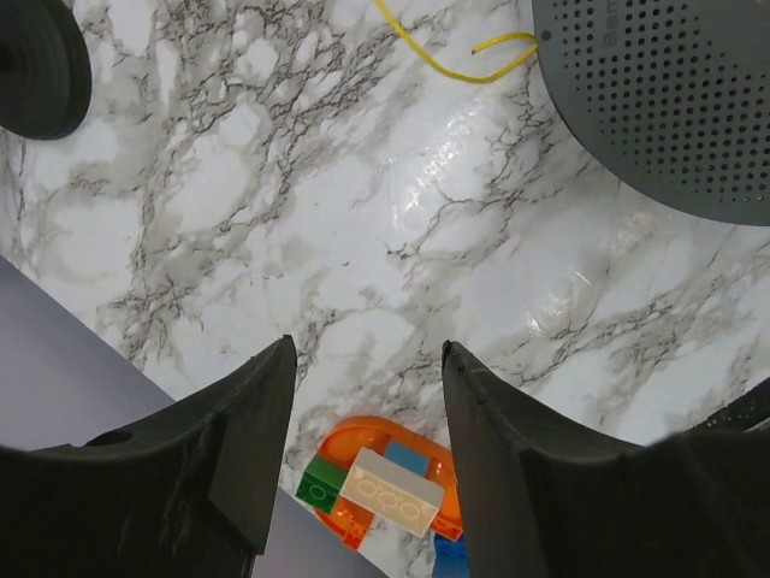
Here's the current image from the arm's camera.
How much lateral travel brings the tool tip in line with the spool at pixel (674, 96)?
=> right: 4.6 inches
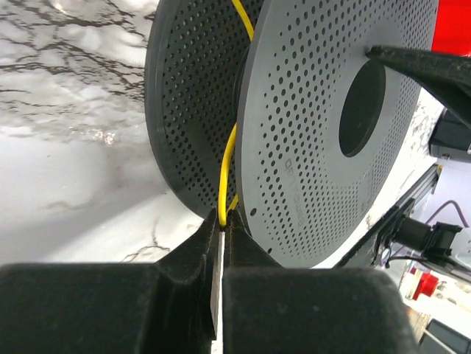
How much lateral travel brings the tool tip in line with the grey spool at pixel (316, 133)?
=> right: 1.6 inches
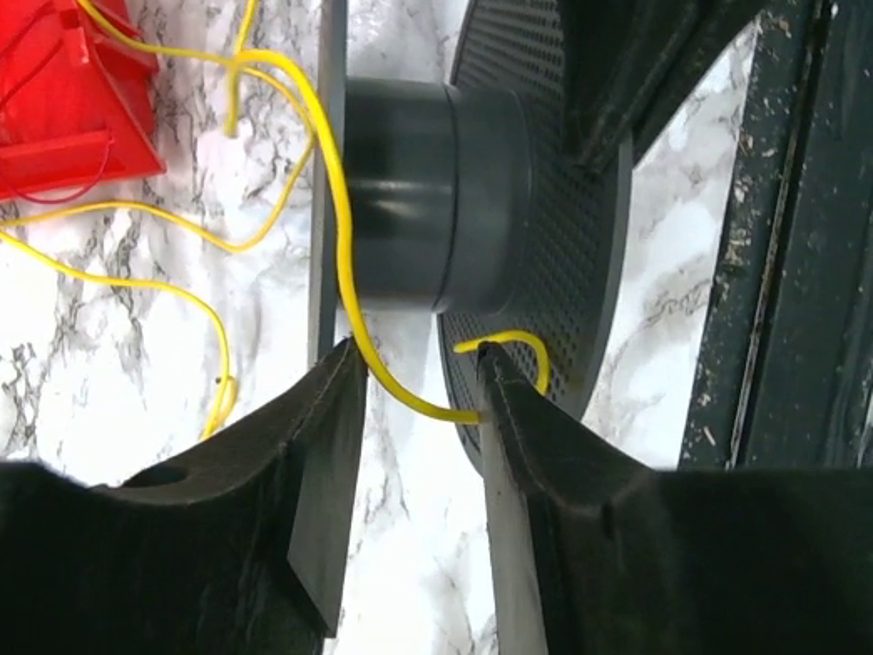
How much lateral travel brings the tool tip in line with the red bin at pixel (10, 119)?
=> left: 8.4 inches
